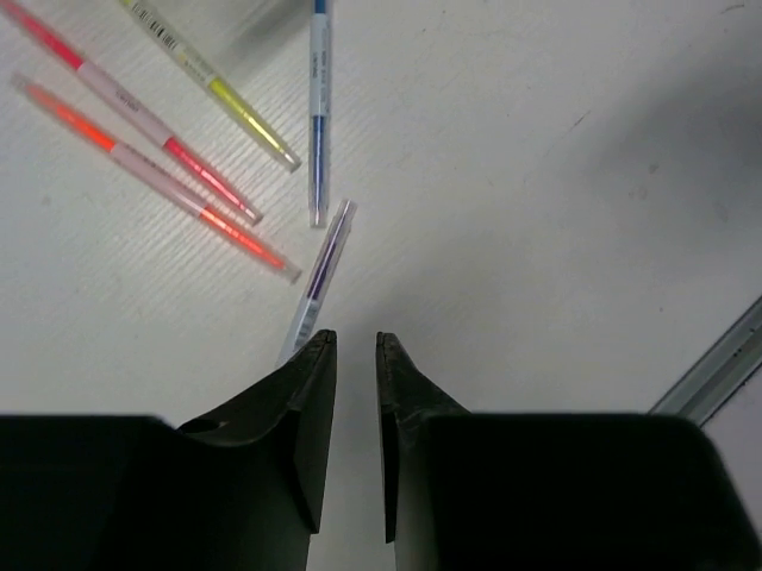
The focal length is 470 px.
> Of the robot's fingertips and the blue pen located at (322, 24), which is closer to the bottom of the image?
the robot's fingertips
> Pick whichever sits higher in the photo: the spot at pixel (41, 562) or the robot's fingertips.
the robot's fingertips
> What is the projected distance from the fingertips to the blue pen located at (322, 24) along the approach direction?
16.3 centimeters
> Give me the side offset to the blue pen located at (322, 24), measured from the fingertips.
2.0 centimeters left
